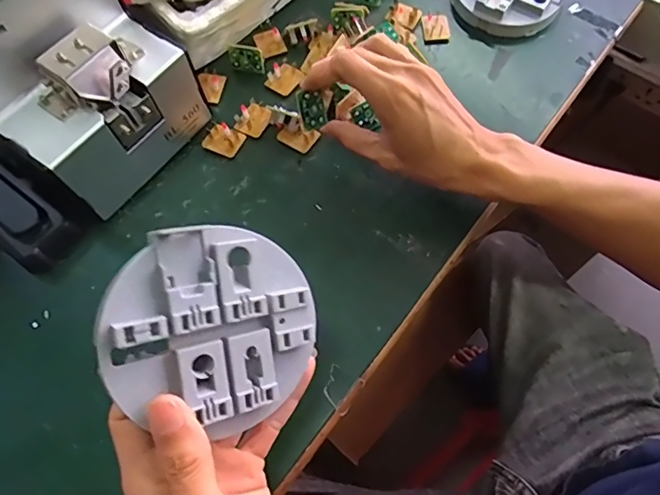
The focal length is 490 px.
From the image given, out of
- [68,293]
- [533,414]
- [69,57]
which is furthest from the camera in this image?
[533,414]

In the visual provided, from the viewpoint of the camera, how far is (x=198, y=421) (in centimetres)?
23.2

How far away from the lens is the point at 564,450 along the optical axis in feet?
1.518

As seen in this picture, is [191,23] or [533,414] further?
[533,414]

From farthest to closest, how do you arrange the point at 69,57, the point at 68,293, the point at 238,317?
the point at 68,293
the point at 69,57
the point at 238,317

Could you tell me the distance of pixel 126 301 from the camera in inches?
8.87

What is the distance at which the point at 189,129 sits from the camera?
1.338 feet

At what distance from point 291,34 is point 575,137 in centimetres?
58.7

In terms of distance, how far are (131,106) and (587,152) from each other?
760mm

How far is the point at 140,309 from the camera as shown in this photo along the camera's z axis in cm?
22.8

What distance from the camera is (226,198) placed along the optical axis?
15.65 inches

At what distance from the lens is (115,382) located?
0.224 metres

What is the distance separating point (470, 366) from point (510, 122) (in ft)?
2.246

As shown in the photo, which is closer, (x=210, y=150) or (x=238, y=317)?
(x=238, y=317)

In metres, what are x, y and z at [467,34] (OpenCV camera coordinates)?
(0.130, -0.201, 0.451)

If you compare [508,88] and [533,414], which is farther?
[533,414]

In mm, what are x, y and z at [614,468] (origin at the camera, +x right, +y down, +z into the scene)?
(263, 204, 430)

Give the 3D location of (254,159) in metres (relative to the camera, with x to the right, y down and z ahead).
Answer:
(-0.061, -0.073, 0.411)

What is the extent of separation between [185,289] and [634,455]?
1.432 ft

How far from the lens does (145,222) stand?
39.4cm

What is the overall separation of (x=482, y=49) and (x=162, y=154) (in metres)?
0.298

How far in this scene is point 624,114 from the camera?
75.1 centimetres

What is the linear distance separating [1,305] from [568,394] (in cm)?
51.5
